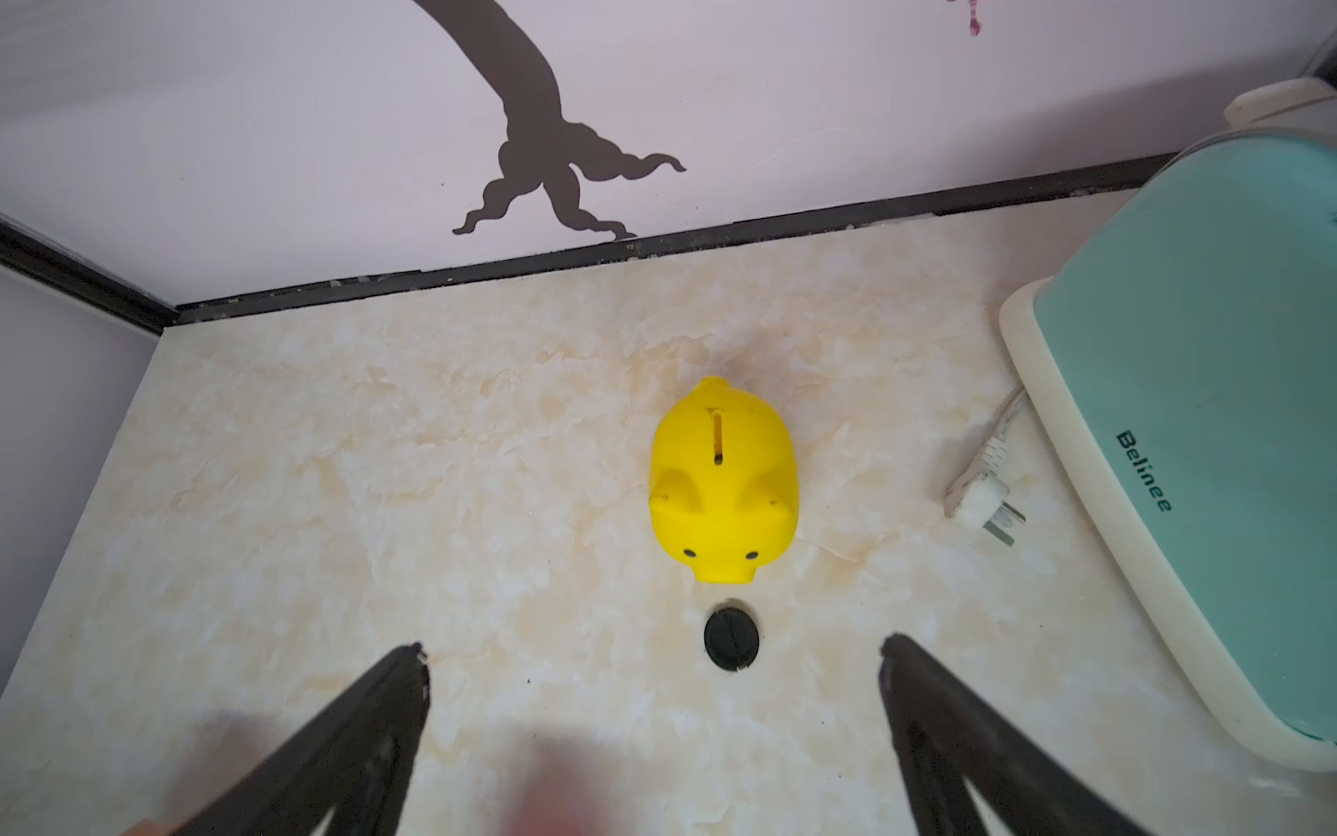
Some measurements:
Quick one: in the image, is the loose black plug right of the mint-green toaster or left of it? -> left
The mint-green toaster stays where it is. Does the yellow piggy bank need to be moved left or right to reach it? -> right
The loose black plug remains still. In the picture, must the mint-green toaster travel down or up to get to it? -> down
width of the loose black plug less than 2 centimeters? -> Nope.
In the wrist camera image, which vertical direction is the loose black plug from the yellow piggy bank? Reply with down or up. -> down
